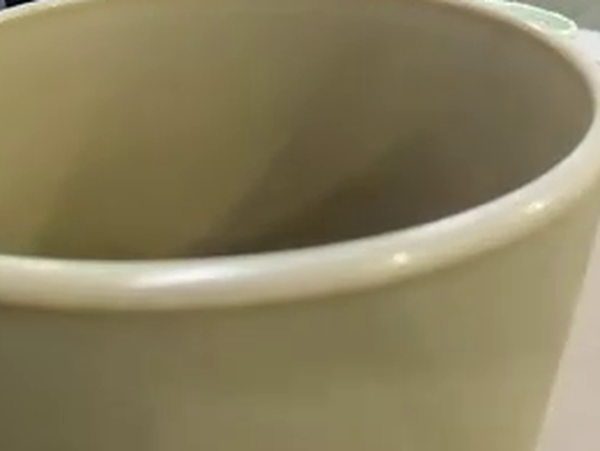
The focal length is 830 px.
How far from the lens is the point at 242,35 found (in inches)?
4.52

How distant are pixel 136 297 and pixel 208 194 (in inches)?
2.80

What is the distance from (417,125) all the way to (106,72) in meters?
0.043

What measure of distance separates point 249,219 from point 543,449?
28.9 cm

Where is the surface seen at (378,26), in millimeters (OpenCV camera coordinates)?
(11, -26, 109)

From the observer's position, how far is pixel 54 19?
0.105 m

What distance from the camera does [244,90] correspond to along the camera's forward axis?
11.8 cm

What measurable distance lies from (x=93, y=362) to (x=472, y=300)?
2.7 centimetres

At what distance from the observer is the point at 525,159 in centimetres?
9.4

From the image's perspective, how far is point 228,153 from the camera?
0.121 m

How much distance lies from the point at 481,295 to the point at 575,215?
0.011 metres

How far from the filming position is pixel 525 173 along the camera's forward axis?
9.4 cm

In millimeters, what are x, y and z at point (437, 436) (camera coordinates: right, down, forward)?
(11, 17, 66)

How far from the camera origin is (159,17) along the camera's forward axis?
112 millimetres

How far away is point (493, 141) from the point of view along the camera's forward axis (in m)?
0.100

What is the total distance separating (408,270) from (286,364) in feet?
0.034

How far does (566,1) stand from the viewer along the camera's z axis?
3639 mm

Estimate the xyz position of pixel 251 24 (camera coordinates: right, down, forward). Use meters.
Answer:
(-0.006, -0.028, 0.114)
